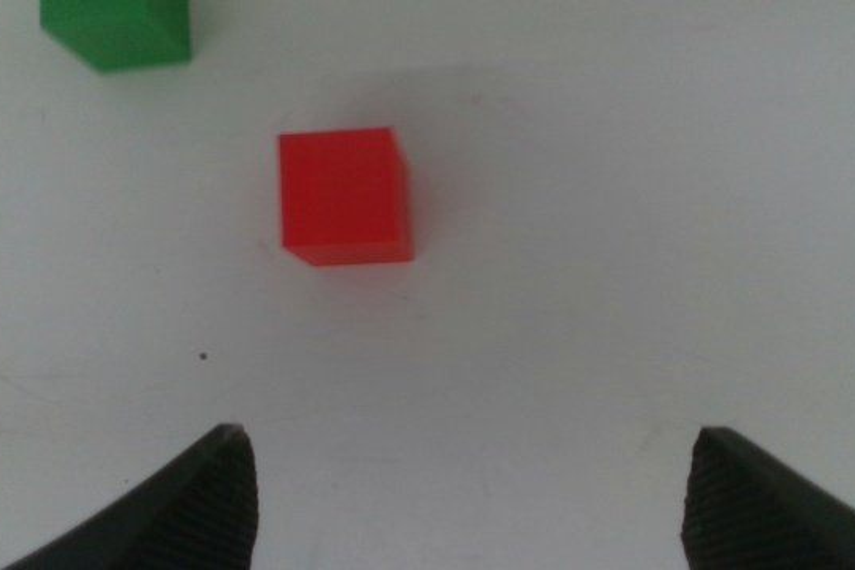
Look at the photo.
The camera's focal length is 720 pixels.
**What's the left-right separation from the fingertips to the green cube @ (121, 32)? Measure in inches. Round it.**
left by 6

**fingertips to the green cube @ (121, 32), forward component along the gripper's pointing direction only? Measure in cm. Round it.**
25

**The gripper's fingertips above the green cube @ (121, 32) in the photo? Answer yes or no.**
no

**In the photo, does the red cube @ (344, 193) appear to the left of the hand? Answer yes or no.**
yes

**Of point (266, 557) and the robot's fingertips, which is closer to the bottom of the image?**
point (266, 557)

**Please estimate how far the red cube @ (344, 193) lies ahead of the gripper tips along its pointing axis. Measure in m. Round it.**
0.18

